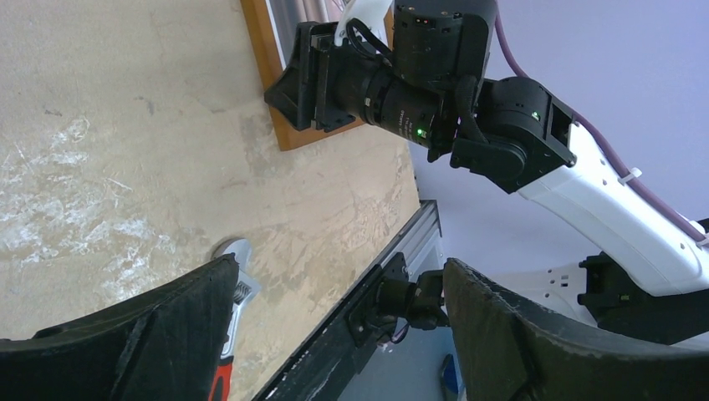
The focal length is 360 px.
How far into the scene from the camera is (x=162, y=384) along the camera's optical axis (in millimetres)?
88

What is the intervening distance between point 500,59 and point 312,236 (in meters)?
0.474

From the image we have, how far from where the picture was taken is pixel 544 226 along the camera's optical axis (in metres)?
0.741

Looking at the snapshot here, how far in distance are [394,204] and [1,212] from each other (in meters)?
0.550

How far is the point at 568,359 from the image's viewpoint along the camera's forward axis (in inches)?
2.38

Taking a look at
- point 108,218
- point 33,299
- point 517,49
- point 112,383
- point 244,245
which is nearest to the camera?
point 112,383

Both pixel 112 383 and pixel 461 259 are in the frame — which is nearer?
pixel 112 383

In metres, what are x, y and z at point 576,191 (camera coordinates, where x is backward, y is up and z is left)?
(-0.288, 0.010, -0.175)

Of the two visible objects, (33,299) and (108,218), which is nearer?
(33,299)

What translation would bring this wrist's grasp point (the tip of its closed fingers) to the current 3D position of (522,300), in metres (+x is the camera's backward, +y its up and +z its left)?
(0.050, -0.002, -0.053)

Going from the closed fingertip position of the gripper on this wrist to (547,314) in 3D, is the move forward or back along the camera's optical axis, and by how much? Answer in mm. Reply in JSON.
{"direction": "back", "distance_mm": 61}

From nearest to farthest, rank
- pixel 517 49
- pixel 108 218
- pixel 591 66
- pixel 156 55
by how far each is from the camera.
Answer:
pixel 108 218, pixel 156 55, pixel 591 66, pixel 517 49

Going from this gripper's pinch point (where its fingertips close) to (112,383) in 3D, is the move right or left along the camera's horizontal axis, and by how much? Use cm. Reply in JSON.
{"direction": "left", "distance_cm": 4.1}

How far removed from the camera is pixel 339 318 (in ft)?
1.809

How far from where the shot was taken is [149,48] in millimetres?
319

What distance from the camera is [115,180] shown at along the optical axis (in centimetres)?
29.7

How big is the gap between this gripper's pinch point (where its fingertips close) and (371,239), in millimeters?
480

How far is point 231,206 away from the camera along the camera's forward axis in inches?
15.37

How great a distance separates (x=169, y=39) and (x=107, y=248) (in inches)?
7.77

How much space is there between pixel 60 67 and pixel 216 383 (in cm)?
30.7

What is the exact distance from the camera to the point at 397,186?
0.705 metres

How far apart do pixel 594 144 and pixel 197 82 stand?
1.222ft

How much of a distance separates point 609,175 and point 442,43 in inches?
7.09

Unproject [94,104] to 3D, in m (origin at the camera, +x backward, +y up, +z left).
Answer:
(-0.285, 0.079, 0.213)

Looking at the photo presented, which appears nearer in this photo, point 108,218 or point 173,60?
point 108,218

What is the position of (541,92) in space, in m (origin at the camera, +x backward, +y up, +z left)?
(-0.289, 0.090, -0.147)

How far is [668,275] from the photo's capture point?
1.033 ft
